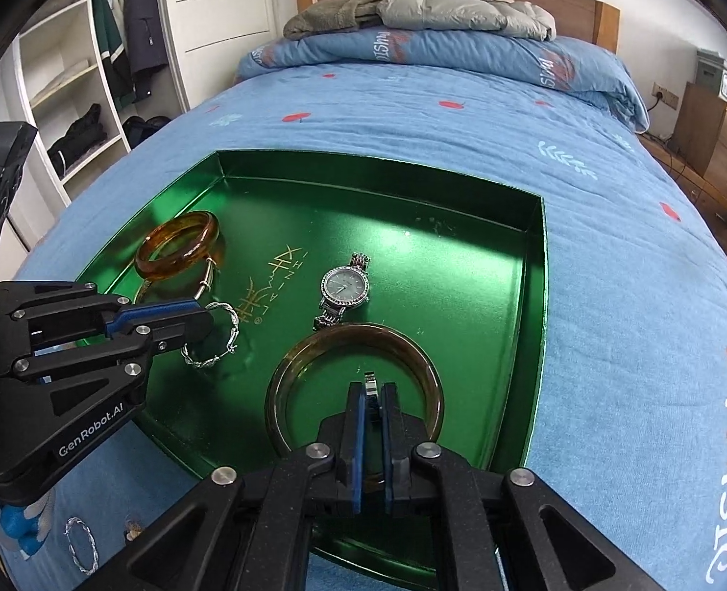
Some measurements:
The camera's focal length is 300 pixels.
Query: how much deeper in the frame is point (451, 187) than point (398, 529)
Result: 0.105 metres
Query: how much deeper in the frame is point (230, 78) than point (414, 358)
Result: 1.019 metres
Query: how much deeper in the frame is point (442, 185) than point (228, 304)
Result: 0.033 metres
